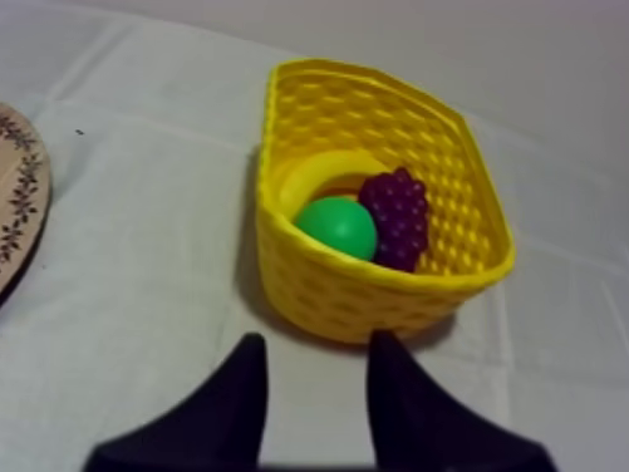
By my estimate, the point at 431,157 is 42.3 centimeters from the camera.
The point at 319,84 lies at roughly 39.4 centimeters from the camera.
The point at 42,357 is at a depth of 27.0 centimeters.
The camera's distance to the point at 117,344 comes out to 29.2 centimeters.
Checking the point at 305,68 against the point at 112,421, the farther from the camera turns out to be the point at 305,68.
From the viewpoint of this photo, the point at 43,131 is 39.0 centimeters away.
